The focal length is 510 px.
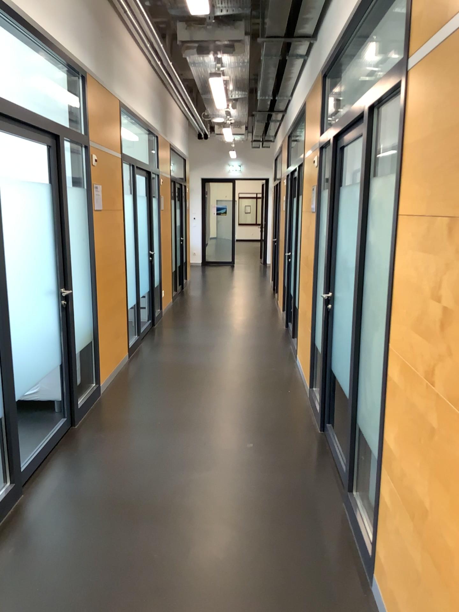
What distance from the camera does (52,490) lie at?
9.38ft

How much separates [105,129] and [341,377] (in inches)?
116

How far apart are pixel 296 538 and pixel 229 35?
13.1 ft

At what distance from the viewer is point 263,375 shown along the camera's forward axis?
16.0 ft

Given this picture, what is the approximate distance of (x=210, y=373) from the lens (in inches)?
195

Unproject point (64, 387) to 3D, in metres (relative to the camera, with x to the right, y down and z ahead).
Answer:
(-1.16, 0.62, 3.59)

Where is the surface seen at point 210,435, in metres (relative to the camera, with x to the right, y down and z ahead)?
(-0.13, 0.96, 3.59)

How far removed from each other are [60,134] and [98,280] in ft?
4.27

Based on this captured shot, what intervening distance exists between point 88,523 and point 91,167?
2656mm

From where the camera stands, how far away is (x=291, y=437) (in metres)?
3.57

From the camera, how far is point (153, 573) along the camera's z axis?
7.31ft

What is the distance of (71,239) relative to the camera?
13.0 feet

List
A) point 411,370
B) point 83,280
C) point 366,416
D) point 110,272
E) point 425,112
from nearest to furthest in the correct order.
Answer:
point 425,112, point 411,370, point 366,416, point 83,280, point 110,272

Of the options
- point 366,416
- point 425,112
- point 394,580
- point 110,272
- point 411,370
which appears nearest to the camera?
point 425,112

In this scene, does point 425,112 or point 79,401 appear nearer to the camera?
point 425,112

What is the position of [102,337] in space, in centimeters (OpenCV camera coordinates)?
(-109, 33, 440)

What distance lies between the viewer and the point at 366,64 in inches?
166

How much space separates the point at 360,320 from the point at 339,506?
3.48 feet

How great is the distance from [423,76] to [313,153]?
2607 millimetres

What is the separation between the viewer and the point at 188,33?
450cm

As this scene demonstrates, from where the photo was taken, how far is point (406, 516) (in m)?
1.69

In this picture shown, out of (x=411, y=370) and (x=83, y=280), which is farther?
(x=83, y=280)

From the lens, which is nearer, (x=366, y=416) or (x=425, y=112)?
(x=425, y=112)
